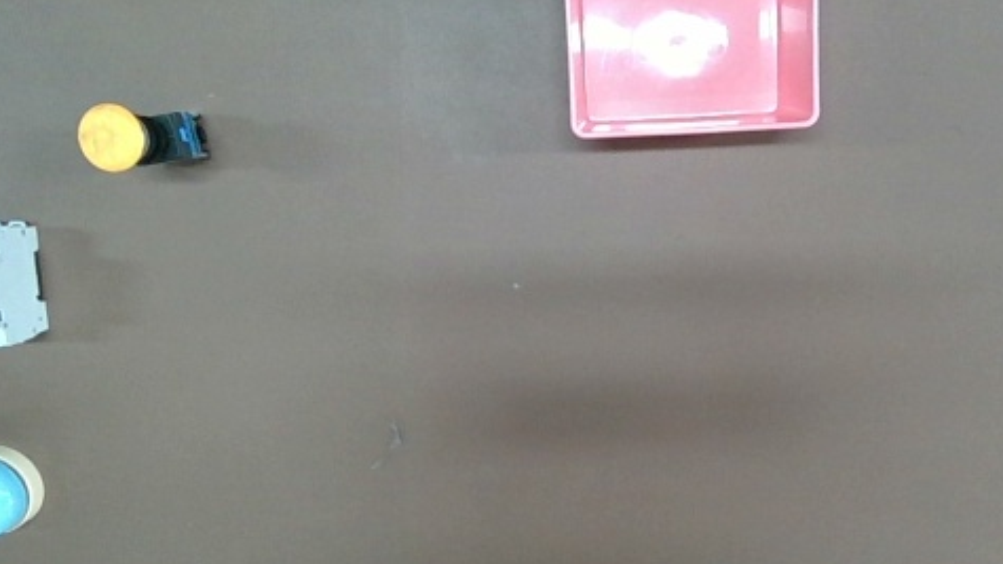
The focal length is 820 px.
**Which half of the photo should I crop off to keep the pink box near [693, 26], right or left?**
left

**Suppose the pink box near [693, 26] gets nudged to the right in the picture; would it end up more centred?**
no

